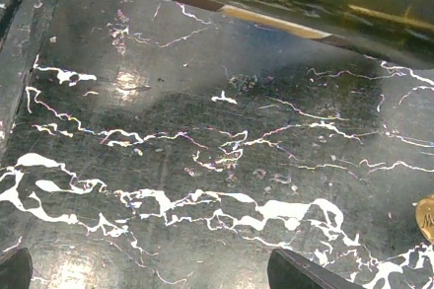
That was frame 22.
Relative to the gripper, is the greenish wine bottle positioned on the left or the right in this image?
right

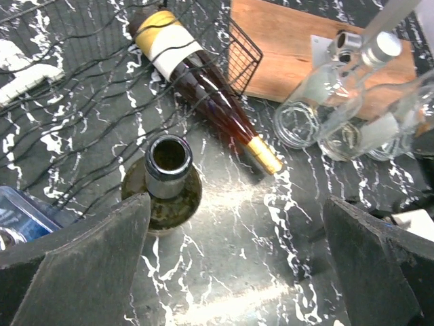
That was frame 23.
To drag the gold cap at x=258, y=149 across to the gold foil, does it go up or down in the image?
up

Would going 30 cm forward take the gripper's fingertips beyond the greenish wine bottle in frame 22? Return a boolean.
true

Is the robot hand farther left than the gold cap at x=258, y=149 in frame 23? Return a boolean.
true

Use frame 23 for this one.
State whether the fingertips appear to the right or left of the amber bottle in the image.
right

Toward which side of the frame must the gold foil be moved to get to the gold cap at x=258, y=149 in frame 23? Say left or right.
right

